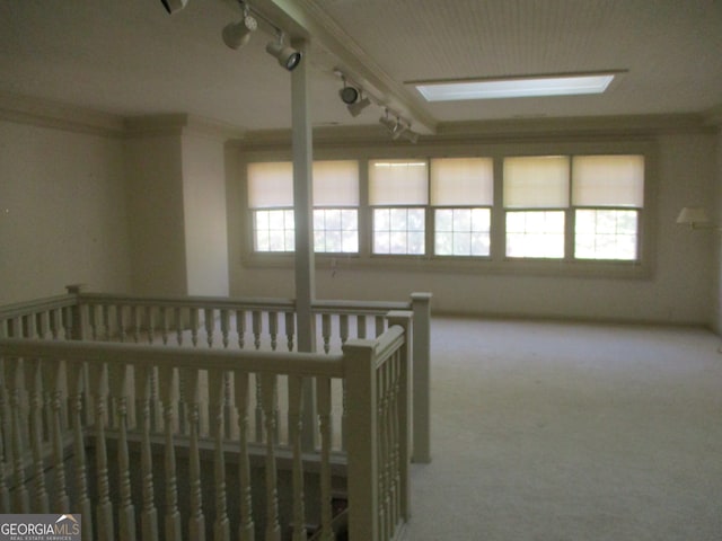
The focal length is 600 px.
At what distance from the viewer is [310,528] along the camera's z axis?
3645 mm

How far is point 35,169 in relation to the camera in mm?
6312

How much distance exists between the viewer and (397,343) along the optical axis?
2633 mm

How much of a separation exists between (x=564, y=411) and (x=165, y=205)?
538 cm

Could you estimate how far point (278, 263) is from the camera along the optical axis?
9.45m

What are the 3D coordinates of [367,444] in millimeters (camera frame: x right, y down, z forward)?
(23, 639, 2215)

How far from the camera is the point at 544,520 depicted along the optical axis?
2977 mm

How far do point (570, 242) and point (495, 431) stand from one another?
4.79m

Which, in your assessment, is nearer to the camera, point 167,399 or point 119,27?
point 167,399

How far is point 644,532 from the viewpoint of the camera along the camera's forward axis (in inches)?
112

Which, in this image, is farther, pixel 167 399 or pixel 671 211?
pixel 671 211

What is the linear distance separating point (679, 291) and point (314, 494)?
6.17 m

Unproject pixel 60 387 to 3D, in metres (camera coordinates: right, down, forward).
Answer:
(-1.25, 0.49, 2.52)

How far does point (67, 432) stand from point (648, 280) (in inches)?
278

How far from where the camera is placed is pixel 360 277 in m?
9.14

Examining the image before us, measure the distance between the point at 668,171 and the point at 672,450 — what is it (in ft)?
16.7

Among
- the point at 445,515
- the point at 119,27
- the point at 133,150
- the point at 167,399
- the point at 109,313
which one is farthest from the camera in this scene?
the point at 133,150

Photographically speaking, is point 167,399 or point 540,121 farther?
point 540,121

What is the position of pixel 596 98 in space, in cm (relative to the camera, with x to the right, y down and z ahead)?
(250, -183, 642)

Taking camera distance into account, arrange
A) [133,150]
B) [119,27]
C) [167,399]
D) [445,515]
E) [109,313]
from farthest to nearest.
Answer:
1. [133,150]
2. [109,313]
3. [119,27]
4. [445,515]
5. [167,399]

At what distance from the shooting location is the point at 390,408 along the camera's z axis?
260 centimetres

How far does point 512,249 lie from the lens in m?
8.55

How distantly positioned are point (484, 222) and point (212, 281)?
3915mm
